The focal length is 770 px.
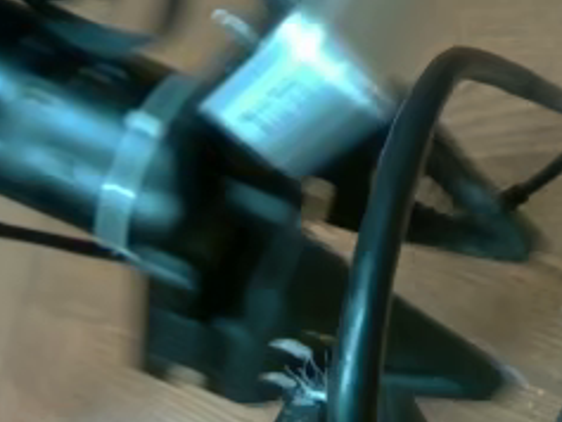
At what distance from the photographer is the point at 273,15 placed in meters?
0.173

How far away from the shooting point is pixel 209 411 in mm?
707

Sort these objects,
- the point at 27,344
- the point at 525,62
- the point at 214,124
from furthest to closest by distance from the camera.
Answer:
the point at 27,344 > the point at 525,62 > the point at 214,124

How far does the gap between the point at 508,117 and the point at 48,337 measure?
63.4 cm

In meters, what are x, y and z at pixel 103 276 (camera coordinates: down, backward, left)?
(0.071, -0.894, 0.194)

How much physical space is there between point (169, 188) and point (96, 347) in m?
0.692

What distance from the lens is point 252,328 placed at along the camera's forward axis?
0.218 m

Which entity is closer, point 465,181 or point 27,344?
point 465,181

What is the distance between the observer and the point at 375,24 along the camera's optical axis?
17.1cm

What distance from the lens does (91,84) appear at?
0.221 meters

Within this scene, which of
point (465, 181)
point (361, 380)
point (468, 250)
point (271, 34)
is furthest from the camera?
point (468, 250)

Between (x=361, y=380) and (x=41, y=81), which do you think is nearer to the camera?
(x=361, y=380)

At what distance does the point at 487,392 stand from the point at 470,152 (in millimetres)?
357

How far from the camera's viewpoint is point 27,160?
8.82 inches

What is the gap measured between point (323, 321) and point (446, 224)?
6.3 centimetres

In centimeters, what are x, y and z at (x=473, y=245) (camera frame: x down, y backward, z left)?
(1.2, -25.7, -6.5)

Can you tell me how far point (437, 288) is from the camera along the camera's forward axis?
21.70 inches

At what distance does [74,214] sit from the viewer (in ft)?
0.745

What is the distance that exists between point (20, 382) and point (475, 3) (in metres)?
0.703

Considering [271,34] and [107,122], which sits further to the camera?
[107,122]

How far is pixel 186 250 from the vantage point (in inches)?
8.49

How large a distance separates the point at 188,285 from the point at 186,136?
4.1cm

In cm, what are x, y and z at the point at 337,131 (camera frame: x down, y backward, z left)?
(-2.0, -19.1, -1.4)
